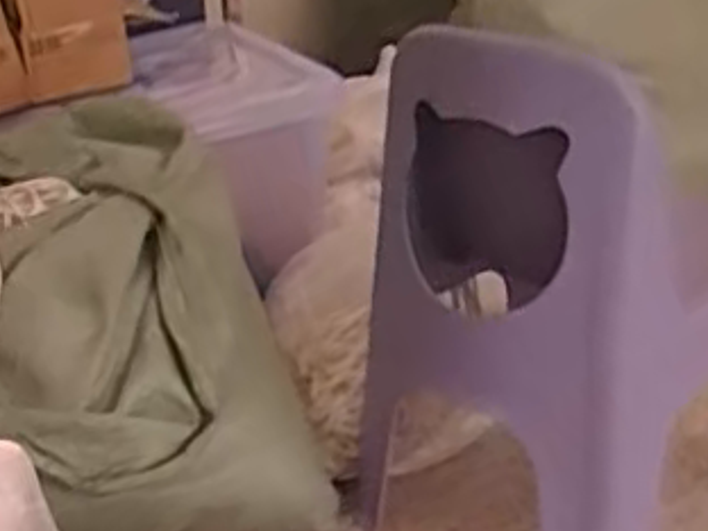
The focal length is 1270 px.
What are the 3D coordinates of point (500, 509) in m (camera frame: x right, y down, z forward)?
(0.163, 0.272, 1.425)

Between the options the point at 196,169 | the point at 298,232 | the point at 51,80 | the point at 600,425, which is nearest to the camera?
the point at 600,425

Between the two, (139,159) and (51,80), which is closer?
(139,159)

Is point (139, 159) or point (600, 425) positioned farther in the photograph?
point (139, 159)

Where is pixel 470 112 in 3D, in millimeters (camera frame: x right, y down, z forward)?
(100, -132, 1123)

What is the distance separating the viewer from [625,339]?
117.3 cm

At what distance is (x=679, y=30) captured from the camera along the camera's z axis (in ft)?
5.371

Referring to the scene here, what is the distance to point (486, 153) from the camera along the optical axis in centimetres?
114.9

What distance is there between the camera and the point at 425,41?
110.8 cm

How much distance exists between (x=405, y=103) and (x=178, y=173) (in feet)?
0.977

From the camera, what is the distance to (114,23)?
1.577 metres

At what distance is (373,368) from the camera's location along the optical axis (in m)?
1.390

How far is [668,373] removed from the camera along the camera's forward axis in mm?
1185

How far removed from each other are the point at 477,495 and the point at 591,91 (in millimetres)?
576

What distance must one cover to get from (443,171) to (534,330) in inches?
6.79

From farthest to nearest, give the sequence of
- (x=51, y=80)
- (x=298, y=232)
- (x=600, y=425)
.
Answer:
(x=298, y=232)
(x=51, y=80)
(x=600, y=425)

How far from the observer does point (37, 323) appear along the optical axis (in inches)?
48.68

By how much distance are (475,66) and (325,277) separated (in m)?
0.448

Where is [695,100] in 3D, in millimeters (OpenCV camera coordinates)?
(434, -209, 1697)

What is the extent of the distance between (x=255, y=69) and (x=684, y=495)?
2.609ft

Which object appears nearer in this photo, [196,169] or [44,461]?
[44,461]

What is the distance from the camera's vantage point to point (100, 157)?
136.2cm

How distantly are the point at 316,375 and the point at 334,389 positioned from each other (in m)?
0.025
